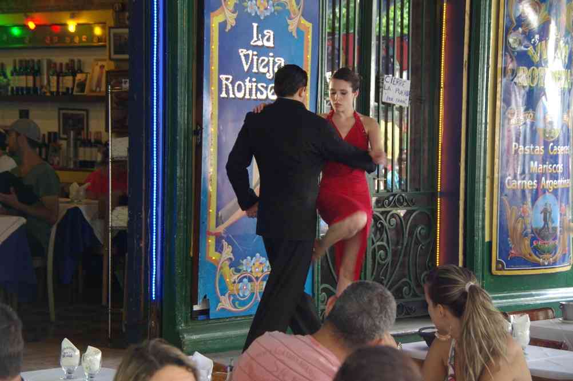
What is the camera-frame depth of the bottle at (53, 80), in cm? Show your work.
Opposite edges: (53, 61), (53, 94)
Real span across the view ≈ 28.5 cm
Apparent span = 94 - 61 = 33 px
Focal length ≈ 1540 px
Distance from the camera = focal length · real span / apparent span = 1540 · 28.5 / 33 = 1330.0 cm
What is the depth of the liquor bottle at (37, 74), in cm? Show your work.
Opposite edges: (38, 59), (36, 93)
Real span across the view ≈ 29.2 cm
Apparent span = √((38 - 36)² + (93 - 59)²) = 34 px
Distance from the camera = focal length · real span / apparent span = 1540 · 29.2 / 34 = 1322.6 cm
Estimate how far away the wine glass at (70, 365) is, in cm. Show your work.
Opposite edges: (70, 347), (66, 379)
Real span across the view ≈ 12.5 cm
Apparent span = √((70 - 66)² + (379 - 347)²) = 32 px
Distance from the camera = focal length · real span / apparent span = 1540 · 12.5 / 32 = 601.6 cm
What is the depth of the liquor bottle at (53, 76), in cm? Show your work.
Opposite edges: (53, 62), (53, 94)
Real span across the view ≈ 28.1 cm
Apparent span = 94 - 62 = 32 px
Distance from the camera = focal length · real span / apparent span = 1540 · 28.1 / 32 = 1352.3 cm
